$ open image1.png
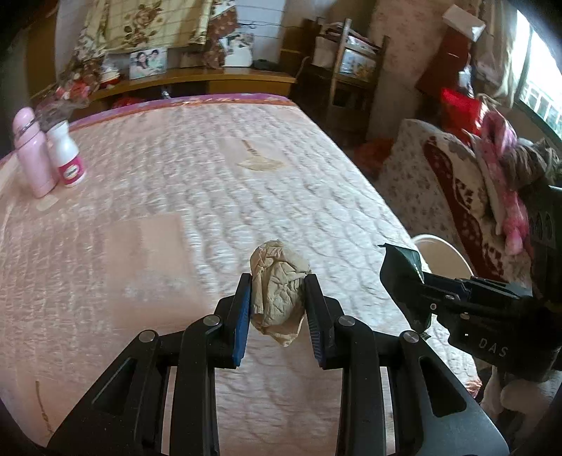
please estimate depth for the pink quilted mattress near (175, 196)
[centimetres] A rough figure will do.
approx. 25 cm
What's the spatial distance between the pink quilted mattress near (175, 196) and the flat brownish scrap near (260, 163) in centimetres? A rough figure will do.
approx. 14 cm
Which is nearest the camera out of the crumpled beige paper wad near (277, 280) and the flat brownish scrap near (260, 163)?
the crumpled beige paper wad
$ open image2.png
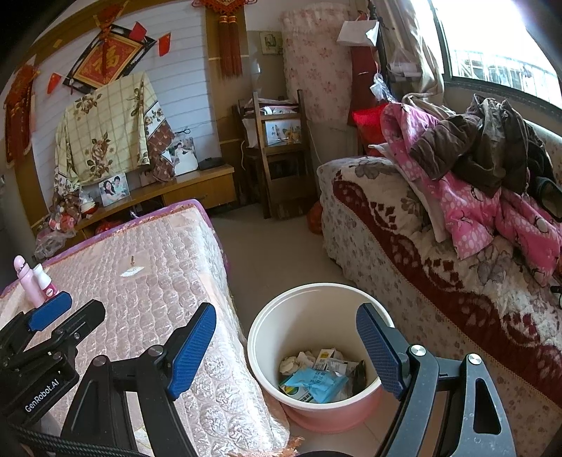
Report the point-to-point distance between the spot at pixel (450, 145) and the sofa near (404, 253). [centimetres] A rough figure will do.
approx. 33 cm
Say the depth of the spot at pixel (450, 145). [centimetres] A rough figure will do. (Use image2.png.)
approx. 39 cm
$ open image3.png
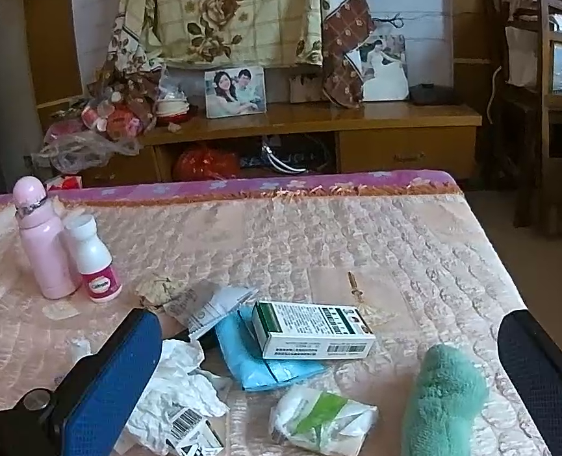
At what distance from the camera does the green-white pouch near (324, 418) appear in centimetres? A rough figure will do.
approx. 28 cm
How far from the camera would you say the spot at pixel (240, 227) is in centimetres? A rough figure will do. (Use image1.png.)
approx. 24 cm
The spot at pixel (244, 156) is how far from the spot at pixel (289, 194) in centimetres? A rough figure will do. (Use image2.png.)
approx. 53 cm
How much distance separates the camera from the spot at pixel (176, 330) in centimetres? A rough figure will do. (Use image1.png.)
approx. 15 cm
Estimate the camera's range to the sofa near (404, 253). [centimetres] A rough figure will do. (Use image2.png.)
approx. 51 cm
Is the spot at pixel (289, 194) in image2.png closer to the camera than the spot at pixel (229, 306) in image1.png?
no
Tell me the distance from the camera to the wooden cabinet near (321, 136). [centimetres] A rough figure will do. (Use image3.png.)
approx. 151 cm
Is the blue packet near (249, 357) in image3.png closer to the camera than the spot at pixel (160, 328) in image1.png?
no
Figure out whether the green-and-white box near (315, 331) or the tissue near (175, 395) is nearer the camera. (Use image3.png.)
the tissue
